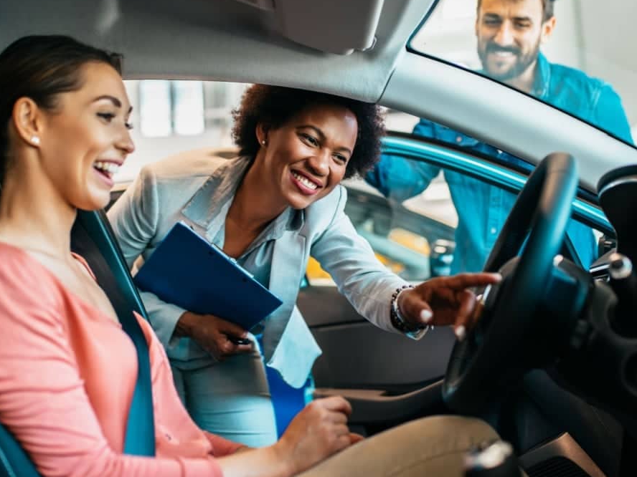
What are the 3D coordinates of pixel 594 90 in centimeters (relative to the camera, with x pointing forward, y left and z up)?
(186, -65, 35)

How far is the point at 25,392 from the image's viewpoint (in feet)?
2.83

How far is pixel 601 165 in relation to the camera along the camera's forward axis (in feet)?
4.79

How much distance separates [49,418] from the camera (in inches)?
34.0

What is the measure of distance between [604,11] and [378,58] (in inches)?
147

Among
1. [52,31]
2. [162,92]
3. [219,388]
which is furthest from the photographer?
[162,92]

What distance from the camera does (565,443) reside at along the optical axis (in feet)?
4.63

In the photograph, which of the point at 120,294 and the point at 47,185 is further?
the point at 120,294

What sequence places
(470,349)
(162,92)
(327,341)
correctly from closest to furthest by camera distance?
(470,349) < (327,341) < (162,92)

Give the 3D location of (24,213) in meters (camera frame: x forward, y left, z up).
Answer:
(1.01, 0.37, 0.03)

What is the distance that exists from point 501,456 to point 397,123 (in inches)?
57.8

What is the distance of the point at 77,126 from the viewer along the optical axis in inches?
40.1

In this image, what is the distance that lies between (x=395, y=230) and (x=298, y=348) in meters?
1.30

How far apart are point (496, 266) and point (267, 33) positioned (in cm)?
59

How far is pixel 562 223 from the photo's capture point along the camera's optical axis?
88 centimetres

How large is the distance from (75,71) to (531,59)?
122cm

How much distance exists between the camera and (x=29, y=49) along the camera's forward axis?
105cm

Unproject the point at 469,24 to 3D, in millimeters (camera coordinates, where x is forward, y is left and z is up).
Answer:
(1844, -354, 501)

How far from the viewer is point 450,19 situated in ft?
5.01

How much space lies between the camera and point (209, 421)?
64.9 inches

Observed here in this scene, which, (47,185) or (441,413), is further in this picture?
(441,413)

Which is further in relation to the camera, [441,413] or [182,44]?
[441,413]

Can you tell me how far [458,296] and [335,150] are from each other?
1.55 ft
